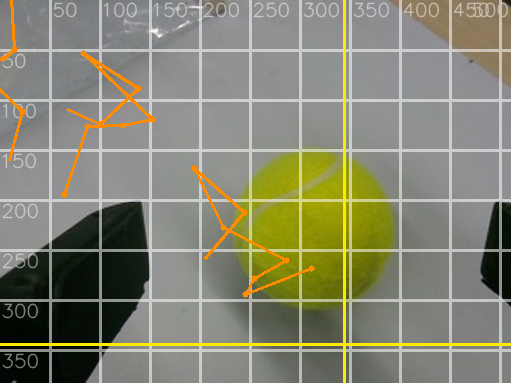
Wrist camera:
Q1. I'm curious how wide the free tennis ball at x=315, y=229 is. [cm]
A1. 6

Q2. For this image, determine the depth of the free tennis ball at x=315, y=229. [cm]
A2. 12

